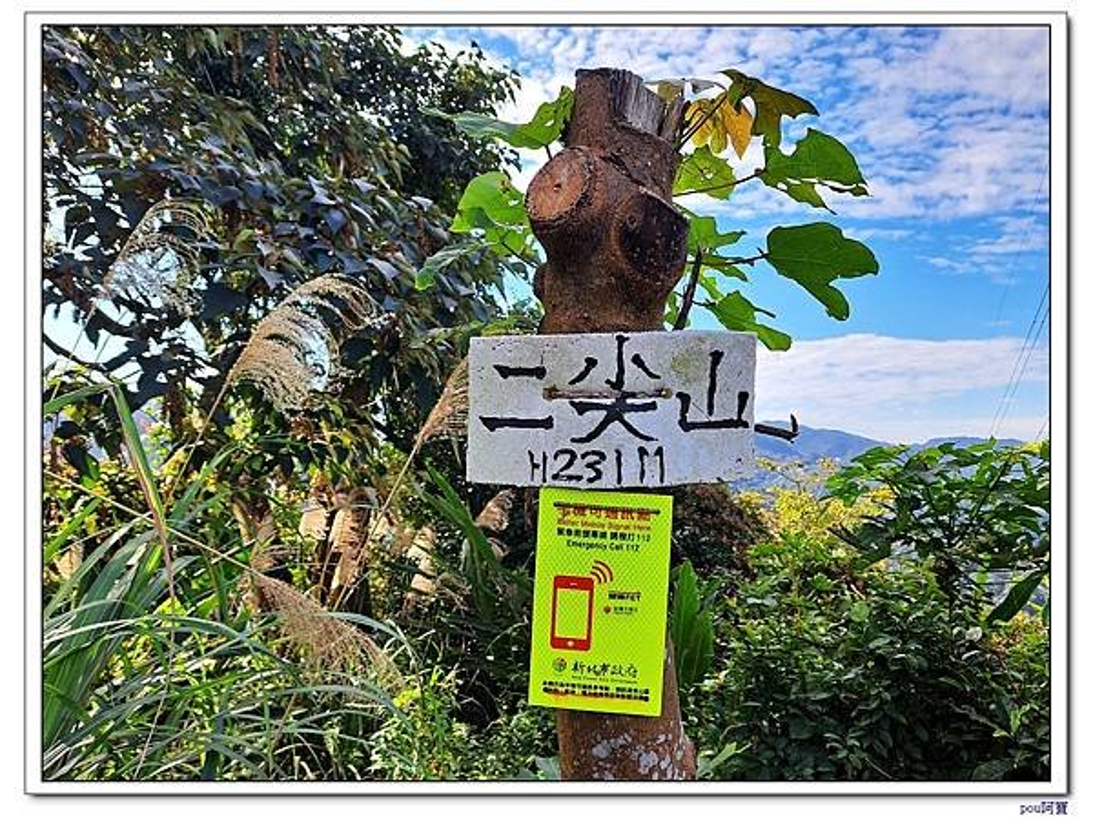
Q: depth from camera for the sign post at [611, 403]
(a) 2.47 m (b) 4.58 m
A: a
